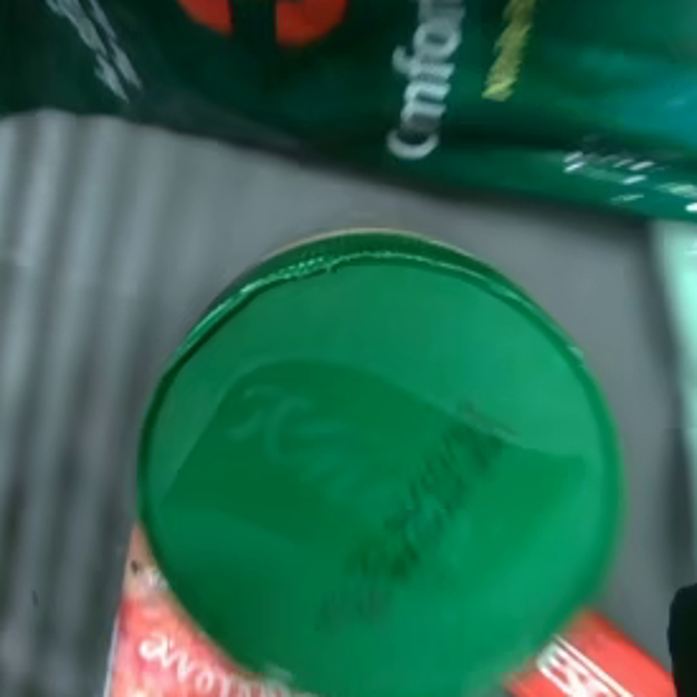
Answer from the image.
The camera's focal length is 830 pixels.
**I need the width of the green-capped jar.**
6.4 cm.

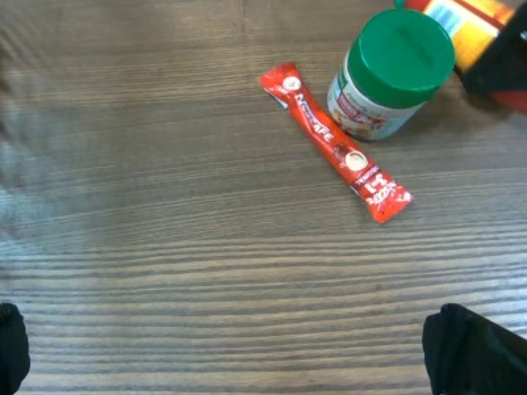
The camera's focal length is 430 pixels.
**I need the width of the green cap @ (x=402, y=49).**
6.3 cm.

